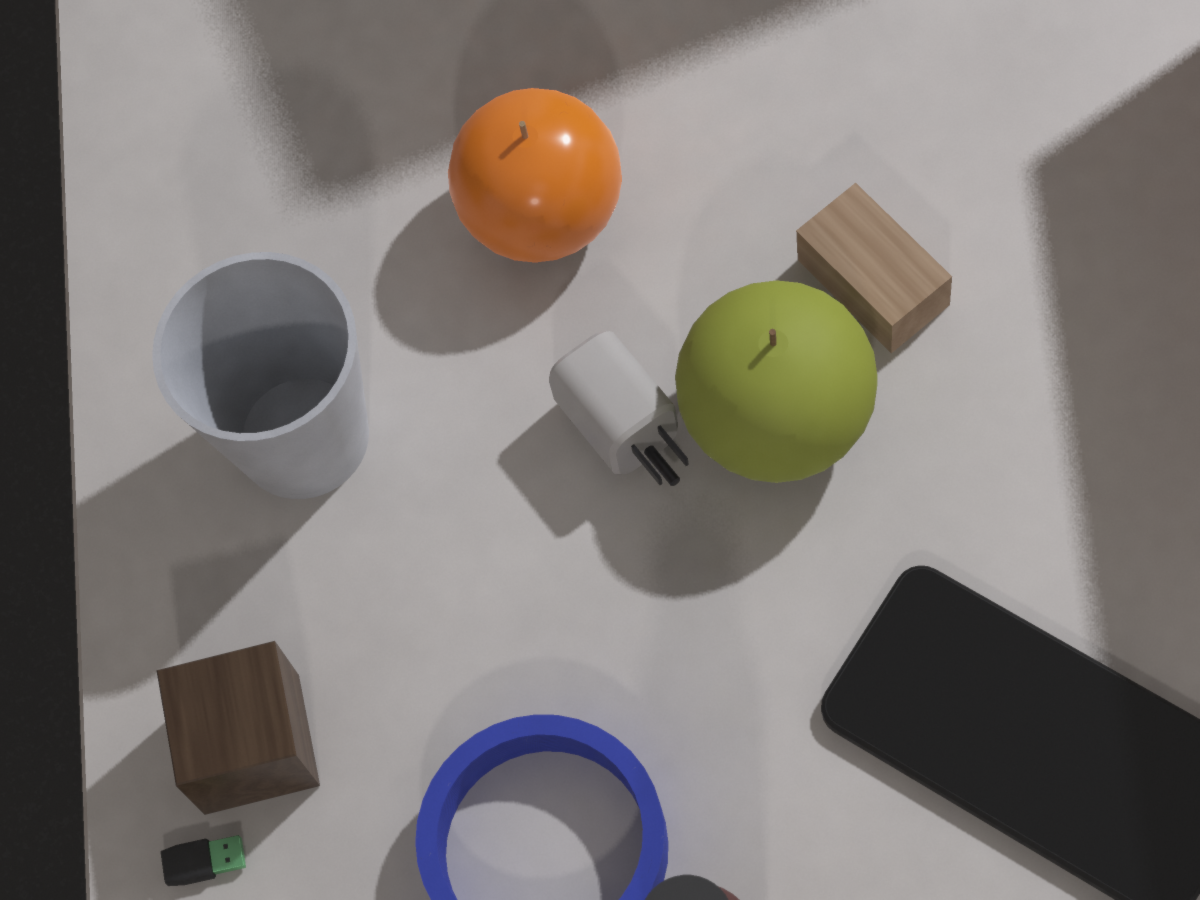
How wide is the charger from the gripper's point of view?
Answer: 1.4 inches
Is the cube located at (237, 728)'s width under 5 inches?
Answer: Yes
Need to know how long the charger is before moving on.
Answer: 2.6 inches
